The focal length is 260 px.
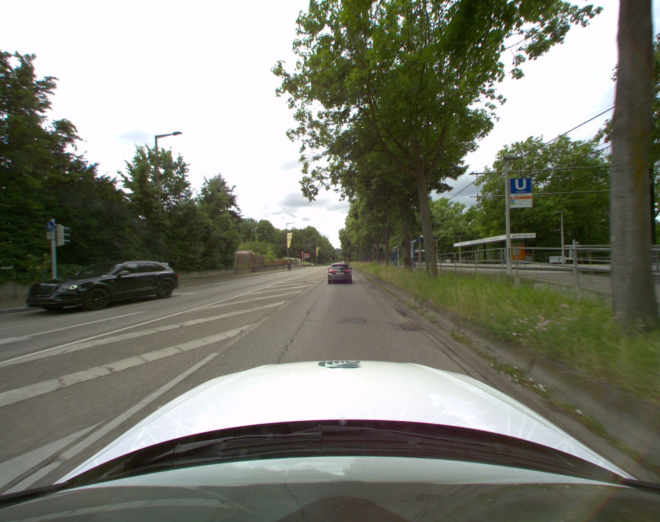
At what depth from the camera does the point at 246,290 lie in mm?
15104

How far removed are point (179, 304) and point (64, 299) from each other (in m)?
3.33

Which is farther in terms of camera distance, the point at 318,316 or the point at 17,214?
the point at 17,214

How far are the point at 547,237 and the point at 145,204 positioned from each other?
36947mm

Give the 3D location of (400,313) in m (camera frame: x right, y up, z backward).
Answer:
(2.10, -1.55, -7.63)

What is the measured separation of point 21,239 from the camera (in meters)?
11.2

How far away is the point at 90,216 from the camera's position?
544 inches

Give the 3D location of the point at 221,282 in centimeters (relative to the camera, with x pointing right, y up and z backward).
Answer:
(-917, -180, -2198)

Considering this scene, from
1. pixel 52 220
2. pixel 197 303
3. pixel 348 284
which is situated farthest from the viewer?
pixel 348 284

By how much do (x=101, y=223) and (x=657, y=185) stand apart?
32531 millimetres

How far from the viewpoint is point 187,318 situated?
709 cm

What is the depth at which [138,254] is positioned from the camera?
1719 centimetres

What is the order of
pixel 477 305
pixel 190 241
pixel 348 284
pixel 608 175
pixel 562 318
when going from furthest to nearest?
pixel 190 241 > pixel 348 284 > pixel 477 305 > pixel 608 175 > pixel 562 318

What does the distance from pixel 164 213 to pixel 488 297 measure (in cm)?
2056

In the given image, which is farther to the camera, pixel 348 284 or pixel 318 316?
pixel 348 284

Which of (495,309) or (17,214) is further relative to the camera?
(17,214)

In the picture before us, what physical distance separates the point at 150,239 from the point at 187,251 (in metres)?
3.72

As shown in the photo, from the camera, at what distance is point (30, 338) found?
547 centimetres

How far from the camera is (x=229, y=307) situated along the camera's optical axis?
8.78 metres

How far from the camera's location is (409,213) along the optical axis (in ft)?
53.5

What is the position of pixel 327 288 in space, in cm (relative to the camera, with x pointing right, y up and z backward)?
(-11, -159, -1509)

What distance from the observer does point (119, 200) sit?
49.6ft

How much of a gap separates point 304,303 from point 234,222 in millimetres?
26055
